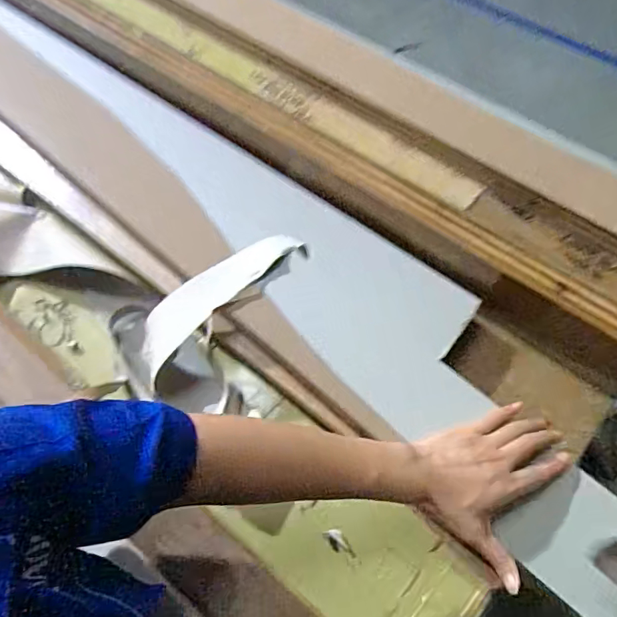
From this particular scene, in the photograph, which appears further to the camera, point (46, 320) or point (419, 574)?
point (46, 320)

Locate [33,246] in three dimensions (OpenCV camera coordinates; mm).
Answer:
(-360, -81, 651)

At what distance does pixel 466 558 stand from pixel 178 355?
40.3 cm

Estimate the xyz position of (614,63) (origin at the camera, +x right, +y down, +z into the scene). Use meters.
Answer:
(1.152, -0.923, 1.875)

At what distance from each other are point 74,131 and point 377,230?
555 mm

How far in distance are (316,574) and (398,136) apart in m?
0.631

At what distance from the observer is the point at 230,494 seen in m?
0.396

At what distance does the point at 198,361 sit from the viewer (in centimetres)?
63.0

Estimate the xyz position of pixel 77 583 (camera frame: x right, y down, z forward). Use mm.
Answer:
(-188, 224, 404)

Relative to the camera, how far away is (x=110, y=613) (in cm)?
40.5

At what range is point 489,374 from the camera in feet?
2.126

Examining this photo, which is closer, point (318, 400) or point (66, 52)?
point (318, 400)

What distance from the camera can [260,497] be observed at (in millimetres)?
404

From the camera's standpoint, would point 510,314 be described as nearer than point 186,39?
Yes

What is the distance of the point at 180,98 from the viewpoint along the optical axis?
2.427 feet

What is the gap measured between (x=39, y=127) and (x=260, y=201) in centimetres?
42.0

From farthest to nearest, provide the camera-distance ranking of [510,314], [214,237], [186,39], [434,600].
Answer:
1. [186,39]
2. [214,237]
3. [510,314]
4. [434,600]

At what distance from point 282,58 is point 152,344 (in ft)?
1.791

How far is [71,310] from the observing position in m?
0.668

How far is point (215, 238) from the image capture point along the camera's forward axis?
0.841 metres

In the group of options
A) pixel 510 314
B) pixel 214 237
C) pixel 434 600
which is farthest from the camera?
pixel 214 237

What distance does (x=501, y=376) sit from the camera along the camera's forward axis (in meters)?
0.641

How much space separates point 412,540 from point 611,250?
0.467 metres
